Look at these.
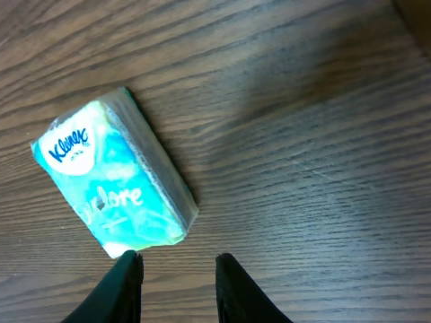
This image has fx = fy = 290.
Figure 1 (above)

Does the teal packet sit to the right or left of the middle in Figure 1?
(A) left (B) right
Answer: A
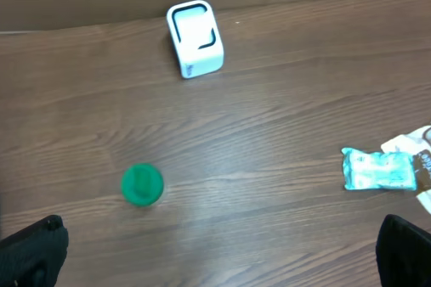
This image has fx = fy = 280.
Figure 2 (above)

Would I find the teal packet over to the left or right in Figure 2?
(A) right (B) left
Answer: A
